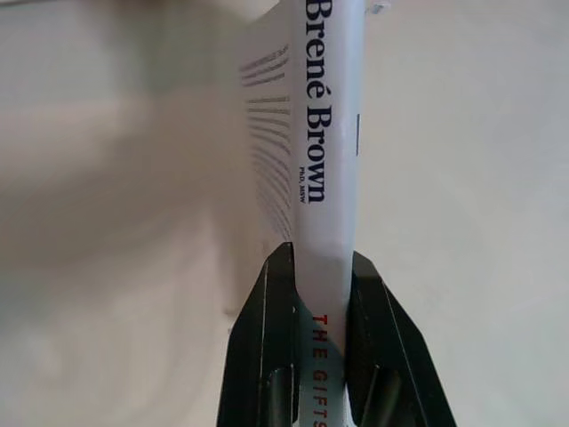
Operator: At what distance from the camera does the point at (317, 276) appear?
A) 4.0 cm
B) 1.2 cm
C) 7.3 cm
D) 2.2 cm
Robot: C) 7.3 cm
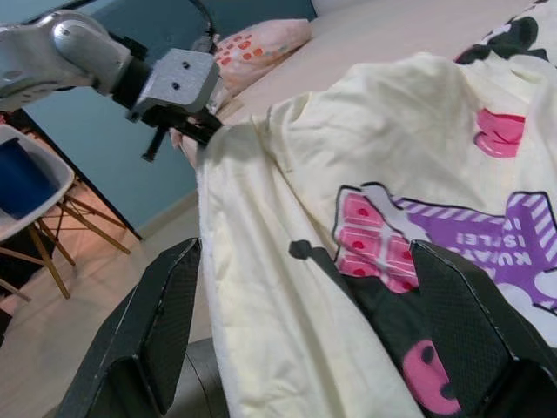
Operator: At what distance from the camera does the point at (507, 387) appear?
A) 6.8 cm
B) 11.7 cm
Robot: A) 6.8 cm
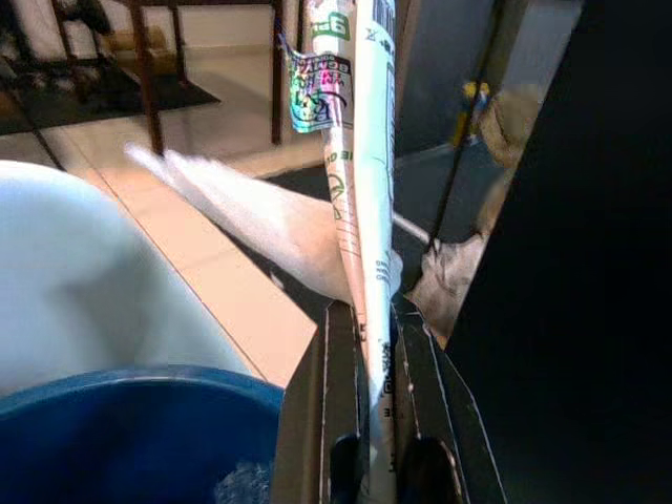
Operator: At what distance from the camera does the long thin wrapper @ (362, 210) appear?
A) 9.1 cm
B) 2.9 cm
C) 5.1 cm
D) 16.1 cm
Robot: A) 9.1 cm
